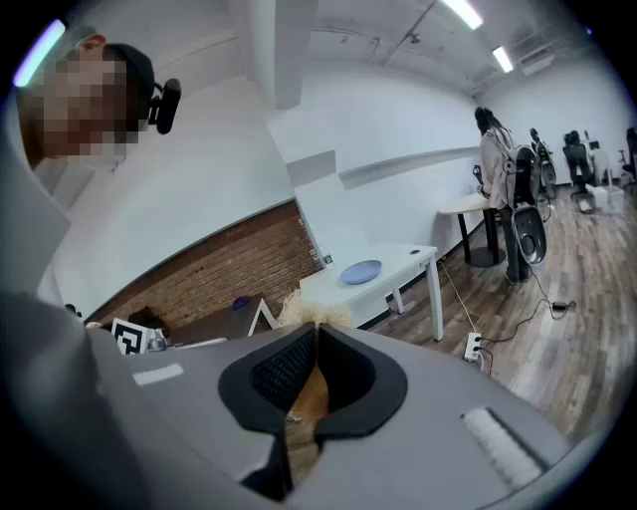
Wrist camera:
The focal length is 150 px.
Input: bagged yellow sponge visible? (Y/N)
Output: N
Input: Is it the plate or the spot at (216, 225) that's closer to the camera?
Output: the plate
